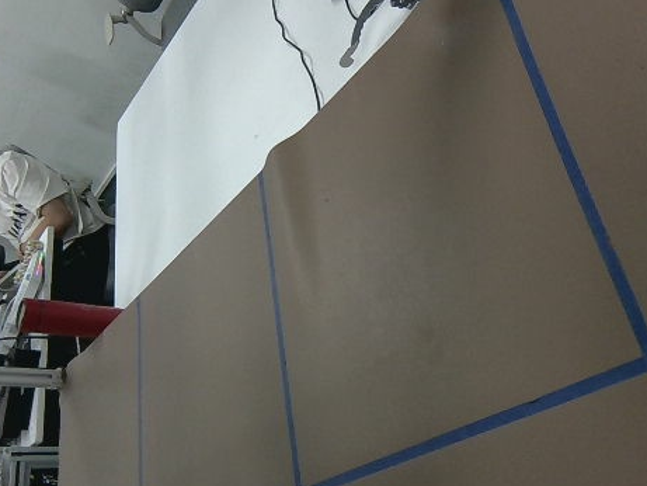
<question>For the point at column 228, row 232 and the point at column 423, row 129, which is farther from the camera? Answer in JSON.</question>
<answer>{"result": "point at column 228, row 232"}</answer>
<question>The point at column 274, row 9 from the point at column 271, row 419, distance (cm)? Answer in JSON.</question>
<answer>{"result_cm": 72.6}</answer>
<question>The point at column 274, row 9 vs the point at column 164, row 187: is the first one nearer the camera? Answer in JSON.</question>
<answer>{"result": true}</answer>
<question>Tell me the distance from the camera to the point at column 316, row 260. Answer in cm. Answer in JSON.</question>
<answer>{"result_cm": 70.9}</answer>
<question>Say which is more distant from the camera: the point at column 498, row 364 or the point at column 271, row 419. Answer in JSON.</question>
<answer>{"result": "point at column 271, row 419"}</answer>
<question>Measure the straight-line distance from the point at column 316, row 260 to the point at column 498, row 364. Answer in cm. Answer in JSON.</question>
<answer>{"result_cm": 27.3}</answer>
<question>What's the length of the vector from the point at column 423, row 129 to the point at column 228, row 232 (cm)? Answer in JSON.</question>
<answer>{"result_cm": 37.6}</answer>
